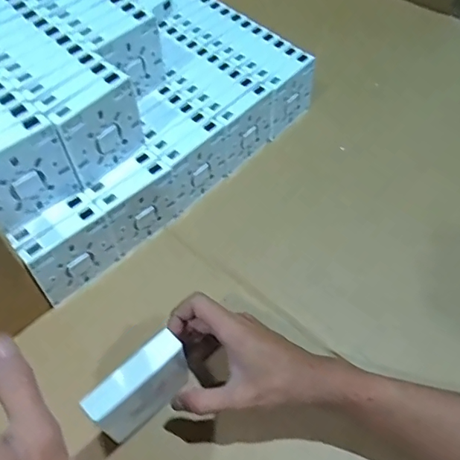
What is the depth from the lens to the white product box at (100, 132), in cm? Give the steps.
Opposite edges: (77, 76), (120, 162)
Physical size parallel to the image plane ≈ 9.5 cm
Size in pixels = √((120 - 77)² + (162 - 76)²) = 96 px
Focal length ≈ 460 px
Depth = focal length × physical size / size in pixels = 460 × 9.5 / 96 = 45.5 cm
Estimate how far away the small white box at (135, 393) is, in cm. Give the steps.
Opposite edges: (94, 423), (183, 344)
Physical size parallel to the image plane ≈ 10.0 cm
Size in pixels = √((183 - 94)² + (423 - 344)²) = 119 px
Depth = focal length × physical size / size in pixels = 460 × 10.0 / 119 = 38.7 cm
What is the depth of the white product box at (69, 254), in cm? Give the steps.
Opposite edges: (34, 276), (112, 223)
Physical size parallel to the image plane ≈ 9.7 cm
Size in pixels = √((112 - 34)² + (276 - 223)²) = 94 px
Depth = focal length × physical size / size in pixels = 460 × 9.7 / 94 = 47.5 cm
